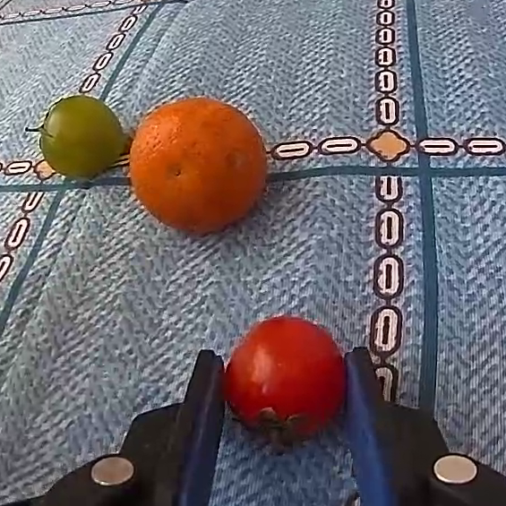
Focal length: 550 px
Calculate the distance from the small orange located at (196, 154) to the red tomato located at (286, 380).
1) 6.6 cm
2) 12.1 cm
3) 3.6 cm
1) 6.6 cm

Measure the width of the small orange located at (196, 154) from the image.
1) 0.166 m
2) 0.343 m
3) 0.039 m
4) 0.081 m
3) 0.039 m

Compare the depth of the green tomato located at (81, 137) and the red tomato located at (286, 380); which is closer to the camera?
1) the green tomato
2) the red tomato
2) the red tomato

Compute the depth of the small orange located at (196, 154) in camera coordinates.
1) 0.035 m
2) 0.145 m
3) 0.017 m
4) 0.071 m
2) 0.145 m

